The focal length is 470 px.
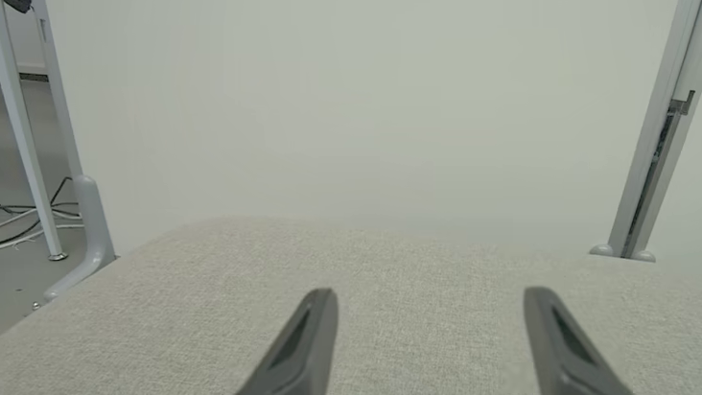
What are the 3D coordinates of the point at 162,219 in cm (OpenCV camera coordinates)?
(-38.0, 4.9, 104.6)

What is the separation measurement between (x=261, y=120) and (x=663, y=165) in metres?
0.70

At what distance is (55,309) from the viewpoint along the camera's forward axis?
1.278 feet

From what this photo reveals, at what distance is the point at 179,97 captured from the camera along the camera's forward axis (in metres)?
0.94

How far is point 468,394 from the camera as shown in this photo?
10.06 inches

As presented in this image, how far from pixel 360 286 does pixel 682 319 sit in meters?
0.26

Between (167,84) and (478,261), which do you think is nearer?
(478,261)

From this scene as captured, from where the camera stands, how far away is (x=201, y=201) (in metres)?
1.00

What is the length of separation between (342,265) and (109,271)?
0.20m

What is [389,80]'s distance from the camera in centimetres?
80.5

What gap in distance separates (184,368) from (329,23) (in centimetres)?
63.9

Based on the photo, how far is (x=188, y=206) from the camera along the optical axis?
3.332ft

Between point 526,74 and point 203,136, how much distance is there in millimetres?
589

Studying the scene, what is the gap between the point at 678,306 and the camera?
0.34 meters

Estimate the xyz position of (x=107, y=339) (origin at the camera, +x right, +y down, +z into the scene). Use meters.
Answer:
(-0.160, 0.095, 0.331)

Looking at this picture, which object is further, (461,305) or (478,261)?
(478,261)

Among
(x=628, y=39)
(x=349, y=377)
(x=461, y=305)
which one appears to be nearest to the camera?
(x=349, y=377)

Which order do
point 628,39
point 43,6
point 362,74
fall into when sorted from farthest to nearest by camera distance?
point 43,6
point 362,74
point 628,39

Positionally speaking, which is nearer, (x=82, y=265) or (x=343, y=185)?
(x=343, y=185)

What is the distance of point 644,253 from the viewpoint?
0.76 m

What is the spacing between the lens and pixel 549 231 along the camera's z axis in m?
0.80

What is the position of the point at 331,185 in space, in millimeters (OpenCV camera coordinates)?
(-34, -21, 903)

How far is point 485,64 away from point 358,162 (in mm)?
274
